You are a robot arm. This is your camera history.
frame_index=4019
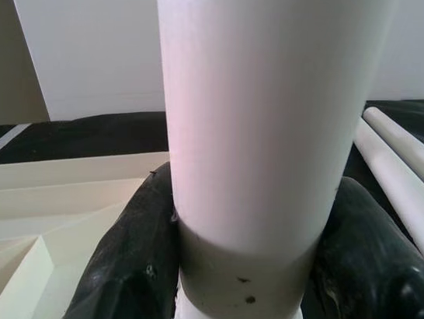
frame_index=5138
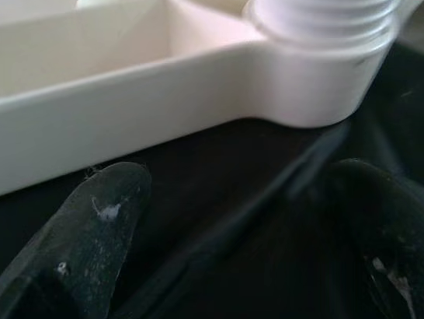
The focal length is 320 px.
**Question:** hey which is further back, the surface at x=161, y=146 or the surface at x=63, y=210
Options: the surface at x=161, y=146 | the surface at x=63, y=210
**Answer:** the surface at x=161, y=146

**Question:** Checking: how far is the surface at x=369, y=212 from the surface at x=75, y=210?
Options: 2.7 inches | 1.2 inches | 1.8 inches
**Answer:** 2.7 inches

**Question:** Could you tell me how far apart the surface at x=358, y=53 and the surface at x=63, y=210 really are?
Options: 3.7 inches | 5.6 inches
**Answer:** 3.7 inches

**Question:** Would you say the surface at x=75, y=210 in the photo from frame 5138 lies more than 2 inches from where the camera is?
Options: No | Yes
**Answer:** Yes

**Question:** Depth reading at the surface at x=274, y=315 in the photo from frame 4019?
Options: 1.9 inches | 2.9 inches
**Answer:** 2.9 inches

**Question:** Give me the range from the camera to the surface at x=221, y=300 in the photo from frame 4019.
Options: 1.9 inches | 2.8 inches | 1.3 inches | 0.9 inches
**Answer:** 2.8 inches

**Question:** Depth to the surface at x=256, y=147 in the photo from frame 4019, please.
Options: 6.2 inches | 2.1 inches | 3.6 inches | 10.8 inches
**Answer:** 2.1 inches

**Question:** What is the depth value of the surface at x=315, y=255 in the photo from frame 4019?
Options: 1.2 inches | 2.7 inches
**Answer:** 2.7 inches

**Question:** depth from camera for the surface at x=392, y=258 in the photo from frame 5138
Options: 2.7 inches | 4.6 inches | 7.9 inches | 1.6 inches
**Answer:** 2.7 inches

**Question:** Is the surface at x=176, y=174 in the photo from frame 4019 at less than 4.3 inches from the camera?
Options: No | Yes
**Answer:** Yes

